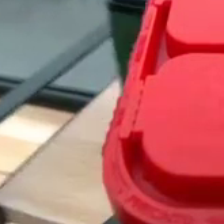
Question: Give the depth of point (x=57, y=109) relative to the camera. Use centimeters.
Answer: Approximately 51.2 centimeters.

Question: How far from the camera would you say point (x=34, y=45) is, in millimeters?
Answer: Approximately 2414 millimeters.

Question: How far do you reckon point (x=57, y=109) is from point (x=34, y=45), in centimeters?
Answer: Approximately 195.7 centimeters.

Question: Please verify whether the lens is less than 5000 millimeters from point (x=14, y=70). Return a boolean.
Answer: True

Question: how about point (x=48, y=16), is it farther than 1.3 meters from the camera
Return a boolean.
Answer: True

